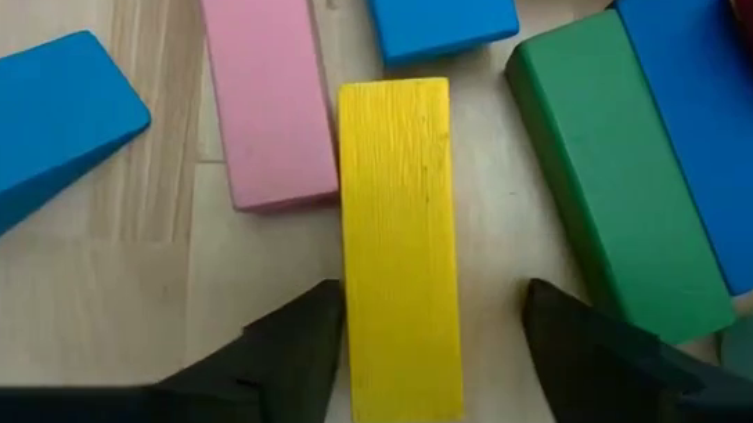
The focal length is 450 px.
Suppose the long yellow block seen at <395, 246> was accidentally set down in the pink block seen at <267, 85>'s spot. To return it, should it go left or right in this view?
right
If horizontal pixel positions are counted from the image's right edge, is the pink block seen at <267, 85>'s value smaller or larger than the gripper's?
larger
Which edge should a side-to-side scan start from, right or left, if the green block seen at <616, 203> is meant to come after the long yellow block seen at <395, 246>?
left
